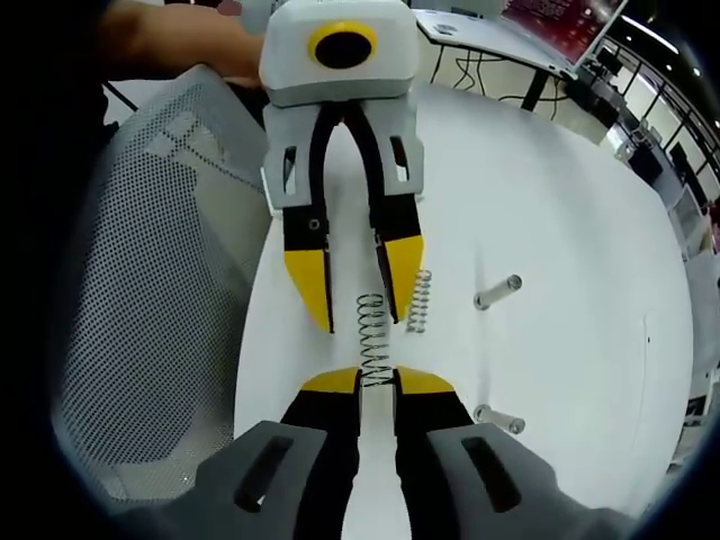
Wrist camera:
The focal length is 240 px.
camera depth of the loose spring at pixel column 419, row 302: 7.6 inches
deeper of the point at column 520, row 390 and the point at column 318, row 198: the point at column 520, row 390
depth reading for the point at column 495, row 199: 9.6 inches
